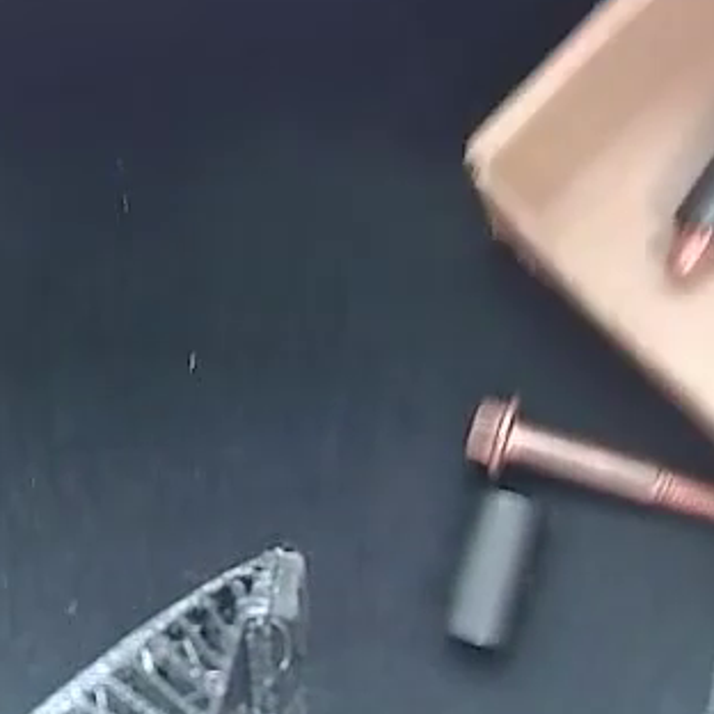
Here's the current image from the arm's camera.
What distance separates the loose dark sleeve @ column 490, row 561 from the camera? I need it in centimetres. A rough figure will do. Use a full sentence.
The loose dark sleeve @ column 490, row 561 is at a depth of 24 cm.
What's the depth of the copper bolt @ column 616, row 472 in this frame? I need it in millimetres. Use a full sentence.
The copper bolt @ column 616, row 472 lies at roughly 246 mm from the camera.
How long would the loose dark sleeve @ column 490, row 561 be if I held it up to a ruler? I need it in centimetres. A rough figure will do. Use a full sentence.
The longest measurement of the loose dark sleeve @ column 490, row 561 is around 4 cm.
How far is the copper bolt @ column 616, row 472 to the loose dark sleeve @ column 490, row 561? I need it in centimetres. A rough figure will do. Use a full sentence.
The loose dark sleeve @ column 490, row 561 lies at a distance from the copper bolt @ column 616, row 472 of about 4 cm.
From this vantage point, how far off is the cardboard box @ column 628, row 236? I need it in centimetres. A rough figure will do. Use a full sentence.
In camera coordinates, the cardboard box @ column 628, row 236 has a depth of 26 cm.
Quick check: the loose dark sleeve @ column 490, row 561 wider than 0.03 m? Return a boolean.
False
